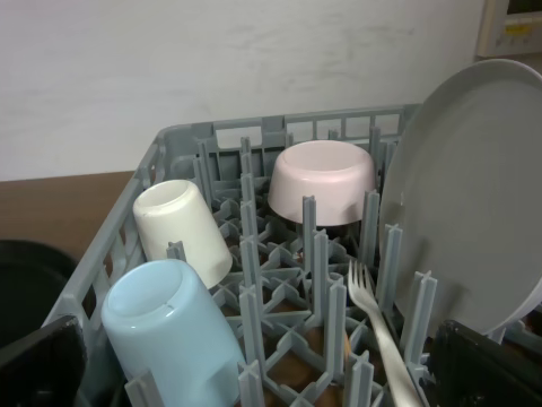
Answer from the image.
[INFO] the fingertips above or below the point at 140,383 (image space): above
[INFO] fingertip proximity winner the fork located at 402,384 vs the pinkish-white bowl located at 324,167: fork
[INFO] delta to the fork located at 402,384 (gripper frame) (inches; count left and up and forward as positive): (-3.4, -4.8, 3.3)
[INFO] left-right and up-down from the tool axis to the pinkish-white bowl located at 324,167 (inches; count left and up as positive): (-2.5, -1.8)
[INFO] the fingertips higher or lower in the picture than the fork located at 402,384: higher
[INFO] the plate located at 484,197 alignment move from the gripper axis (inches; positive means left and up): (-5.8, -0.9)
